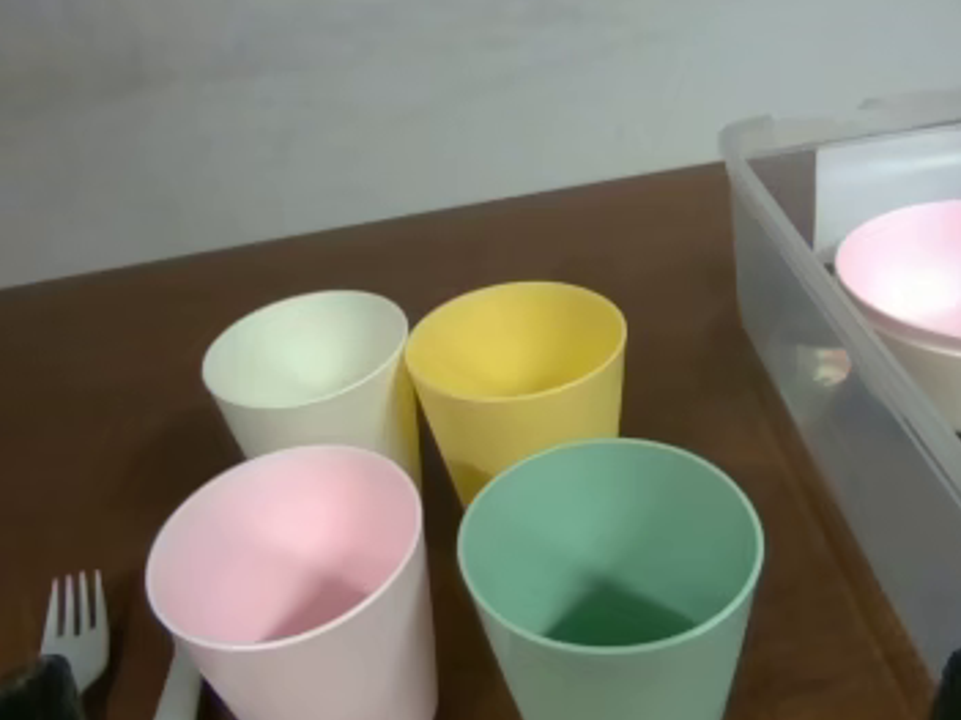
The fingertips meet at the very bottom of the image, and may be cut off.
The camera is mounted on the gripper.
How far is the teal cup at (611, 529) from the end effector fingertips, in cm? 17.6 cm
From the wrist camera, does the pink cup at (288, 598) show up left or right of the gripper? left
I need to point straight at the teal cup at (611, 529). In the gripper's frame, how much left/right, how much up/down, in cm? right by 2.8 cm and down by 8.5 cm
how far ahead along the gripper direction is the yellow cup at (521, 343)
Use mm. 247 mm
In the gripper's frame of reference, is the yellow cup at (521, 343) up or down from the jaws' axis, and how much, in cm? down by 6.5 cm
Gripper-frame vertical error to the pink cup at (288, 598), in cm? down by 11.6 cm
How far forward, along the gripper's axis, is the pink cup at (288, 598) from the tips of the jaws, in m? 0.157 m
